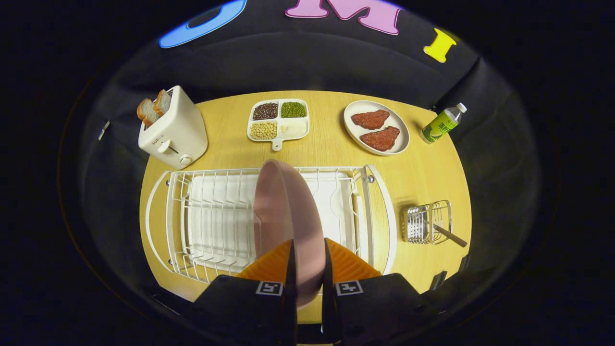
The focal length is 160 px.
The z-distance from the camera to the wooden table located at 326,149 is 35.8 centimeters.
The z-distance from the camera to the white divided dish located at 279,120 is 35.5 centimeters.
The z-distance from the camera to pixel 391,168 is 36.1 centimeters.
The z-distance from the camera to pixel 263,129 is 34.7 centimeters.
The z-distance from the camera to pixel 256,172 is 30.8 centimeters.
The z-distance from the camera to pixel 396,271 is 26.4 centimeters.
